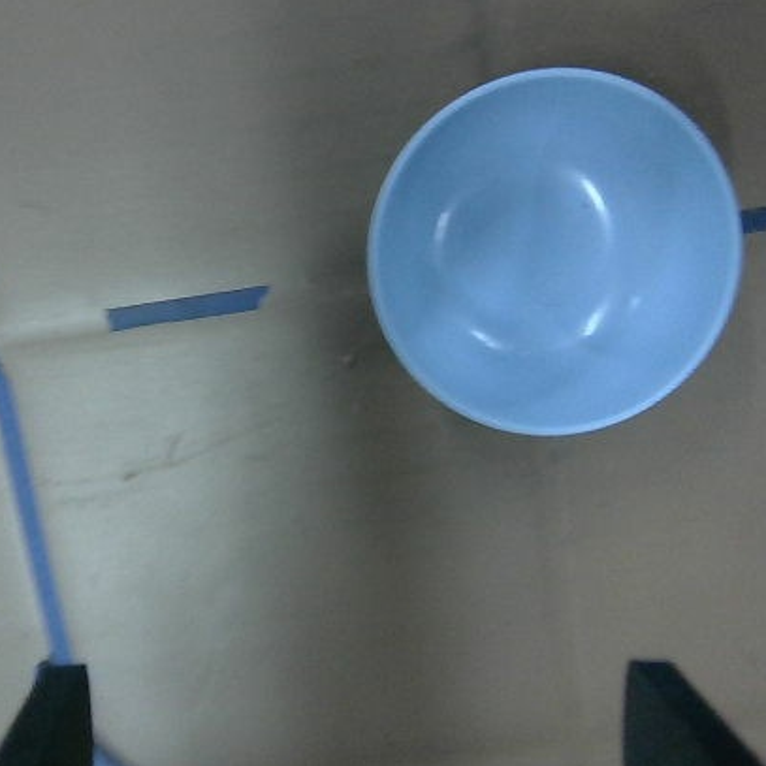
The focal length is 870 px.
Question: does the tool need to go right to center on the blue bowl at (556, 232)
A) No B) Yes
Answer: B) Yes

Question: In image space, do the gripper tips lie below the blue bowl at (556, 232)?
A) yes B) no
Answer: A) yes

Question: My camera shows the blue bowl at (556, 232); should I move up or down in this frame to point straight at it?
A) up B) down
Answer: A) up

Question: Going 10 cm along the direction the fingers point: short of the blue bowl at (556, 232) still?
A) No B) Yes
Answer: B) Yes

